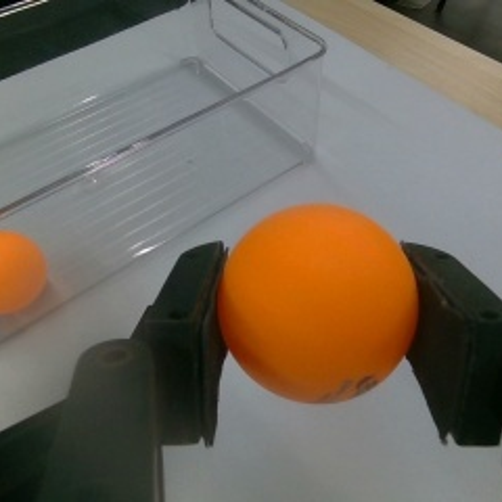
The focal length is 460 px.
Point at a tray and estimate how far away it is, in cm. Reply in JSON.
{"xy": [113, 168], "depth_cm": 20.4}
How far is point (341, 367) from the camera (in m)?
0.078
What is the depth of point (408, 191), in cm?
27.6
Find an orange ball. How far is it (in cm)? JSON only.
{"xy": [316, 295], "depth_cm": 7.6}
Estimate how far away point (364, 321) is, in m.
0.077
